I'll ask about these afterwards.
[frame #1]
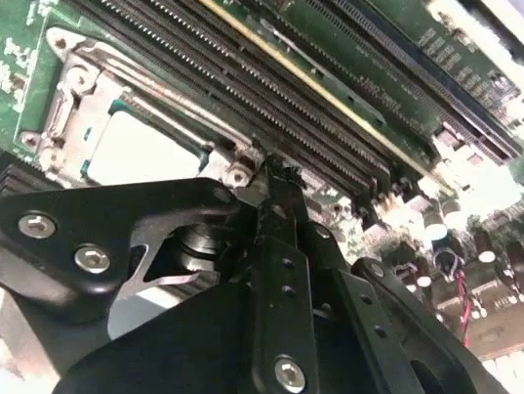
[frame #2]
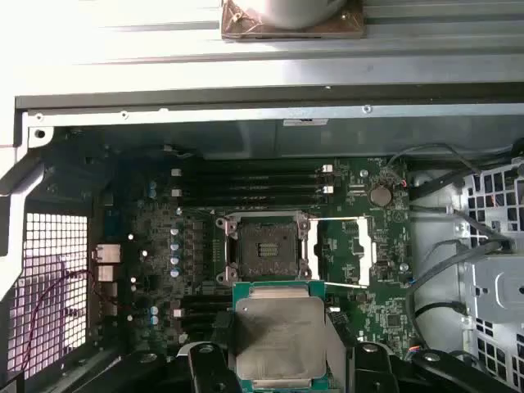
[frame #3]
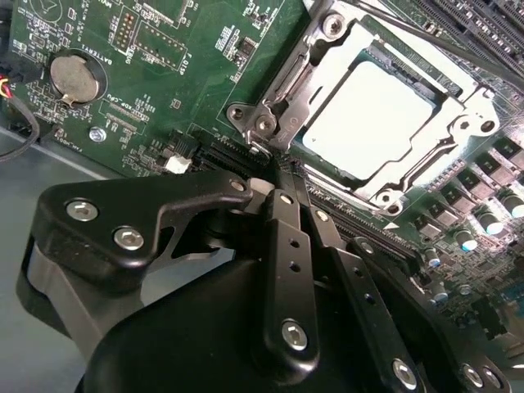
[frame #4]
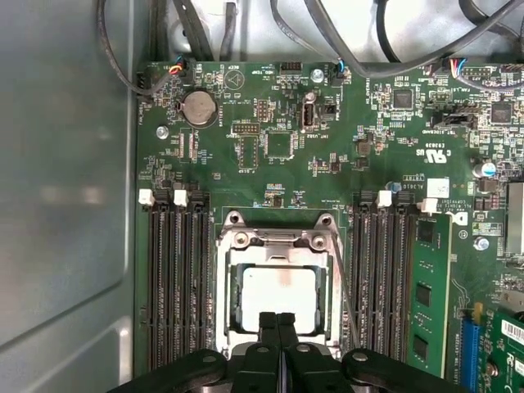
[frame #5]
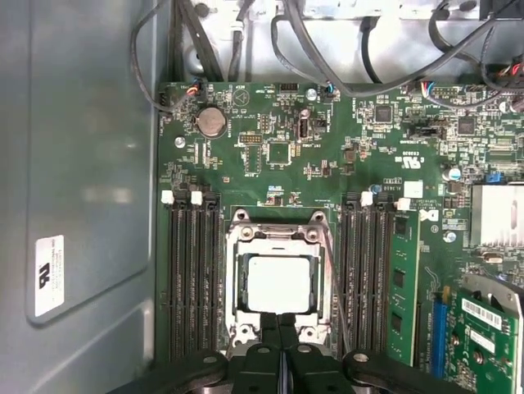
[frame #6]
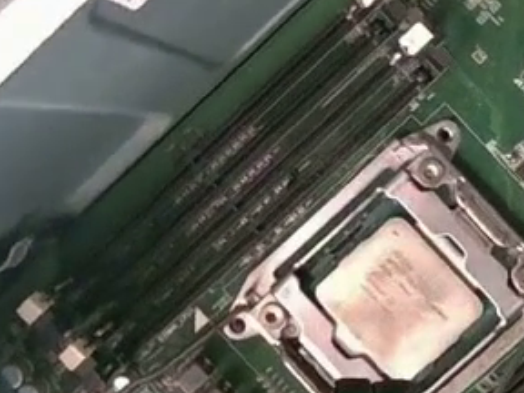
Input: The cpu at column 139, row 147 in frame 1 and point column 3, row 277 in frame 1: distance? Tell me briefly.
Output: Approximately 95 millimeters.
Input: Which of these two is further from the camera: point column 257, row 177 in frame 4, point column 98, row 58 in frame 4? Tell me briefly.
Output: Point column 257, row 177 in frame 4.
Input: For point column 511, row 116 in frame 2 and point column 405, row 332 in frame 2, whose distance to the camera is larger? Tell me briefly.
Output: That's point column 405, row 332 in frame 2.
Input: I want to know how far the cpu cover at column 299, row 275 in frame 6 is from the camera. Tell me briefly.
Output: I'd estimate 240 millimeters.
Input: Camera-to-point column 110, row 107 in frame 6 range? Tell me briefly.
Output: The depth is 183 millimeters.
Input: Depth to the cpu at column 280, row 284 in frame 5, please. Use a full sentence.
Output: The camera is 227 millimeters from the cpu at column 280, row 284 in frame 5.
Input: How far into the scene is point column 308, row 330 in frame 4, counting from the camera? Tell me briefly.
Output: Somewhere near 191 millimeters.
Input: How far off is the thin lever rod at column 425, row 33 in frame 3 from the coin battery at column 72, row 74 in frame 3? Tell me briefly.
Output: My estimate is 142 millimeters.
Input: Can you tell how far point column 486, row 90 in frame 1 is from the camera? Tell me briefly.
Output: Estimated at 127 millimeters.
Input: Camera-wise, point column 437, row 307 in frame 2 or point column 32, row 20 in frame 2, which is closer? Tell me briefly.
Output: It's point column 437, row 307 in frame 2.
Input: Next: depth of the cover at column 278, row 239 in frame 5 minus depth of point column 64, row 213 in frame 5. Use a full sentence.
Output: The cover at column 278, row 239 in frame 5 is farther by 89 millimeters.
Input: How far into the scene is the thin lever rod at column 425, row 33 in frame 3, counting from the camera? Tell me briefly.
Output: Looks like 120 millimeters.
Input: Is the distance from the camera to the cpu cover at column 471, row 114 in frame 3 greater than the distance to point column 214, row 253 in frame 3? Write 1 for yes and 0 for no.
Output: 1
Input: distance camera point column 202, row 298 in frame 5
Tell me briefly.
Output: Looks like 236 millimeters.
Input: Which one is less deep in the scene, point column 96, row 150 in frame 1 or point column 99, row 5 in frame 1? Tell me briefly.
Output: The closer one is point column 99, row 5 in frame 1.
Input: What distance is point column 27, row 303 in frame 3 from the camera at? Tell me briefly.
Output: Somewhere near 78 millimeters.
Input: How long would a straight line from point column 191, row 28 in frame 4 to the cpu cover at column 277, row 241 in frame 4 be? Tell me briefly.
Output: About 147 millimeters, straight-line.
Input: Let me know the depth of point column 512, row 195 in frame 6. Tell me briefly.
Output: It's roughly 230 millimeters from the lens.
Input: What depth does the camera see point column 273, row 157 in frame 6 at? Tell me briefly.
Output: Depth: 239 millimeters.
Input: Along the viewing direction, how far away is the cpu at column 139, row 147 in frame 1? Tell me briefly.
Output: It's 154 millimeters away.
